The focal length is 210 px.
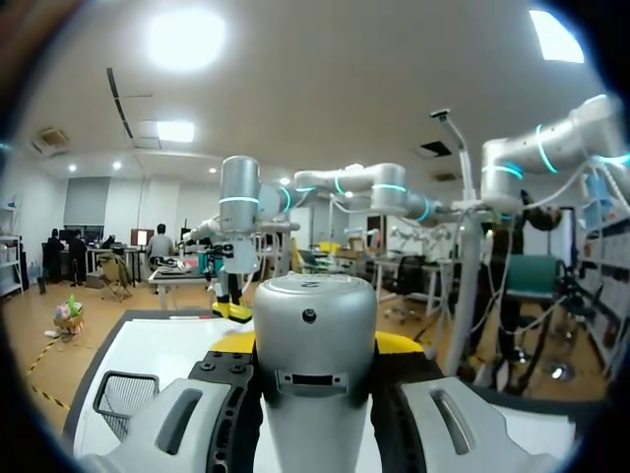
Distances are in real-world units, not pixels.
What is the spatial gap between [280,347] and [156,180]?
5.260 metres

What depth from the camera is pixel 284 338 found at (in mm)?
68

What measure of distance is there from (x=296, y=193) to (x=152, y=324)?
72.6cm

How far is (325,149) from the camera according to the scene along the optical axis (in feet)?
10.889

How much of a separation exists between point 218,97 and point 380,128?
7.043ft

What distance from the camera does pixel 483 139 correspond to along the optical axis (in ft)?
6.571

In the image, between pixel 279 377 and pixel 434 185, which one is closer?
pixel 279 377

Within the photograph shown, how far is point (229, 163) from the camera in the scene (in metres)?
0.443

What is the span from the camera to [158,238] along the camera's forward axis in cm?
301.6

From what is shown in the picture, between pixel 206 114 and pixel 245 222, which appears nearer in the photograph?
pixel 245 222

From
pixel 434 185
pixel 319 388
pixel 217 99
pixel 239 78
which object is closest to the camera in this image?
pixel 319 388

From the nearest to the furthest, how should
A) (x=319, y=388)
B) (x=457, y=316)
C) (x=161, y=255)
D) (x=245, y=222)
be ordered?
(x=319, y=388) < (x=245, y=222) < (x=457, y=316) < (x=161, y=255)

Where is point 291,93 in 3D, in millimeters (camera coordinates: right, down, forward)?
(-312, -1664, 1853)

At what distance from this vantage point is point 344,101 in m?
1.972

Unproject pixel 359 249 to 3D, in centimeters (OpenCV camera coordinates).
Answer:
(86.3, 12.9, 449.1)

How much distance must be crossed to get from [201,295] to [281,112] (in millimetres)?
3097

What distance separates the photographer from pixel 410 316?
261.2 centimetres

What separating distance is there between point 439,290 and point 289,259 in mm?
2296

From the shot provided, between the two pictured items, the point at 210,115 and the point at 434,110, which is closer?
the point at 434,110

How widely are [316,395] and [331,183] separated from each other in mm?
824

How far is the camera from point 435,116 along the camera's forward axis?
2.165ft

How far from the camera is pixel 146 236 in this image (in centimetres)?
333.5

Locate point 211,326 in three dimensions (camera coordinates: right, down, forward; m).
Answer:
(-0.320, 0.243, 0.519)
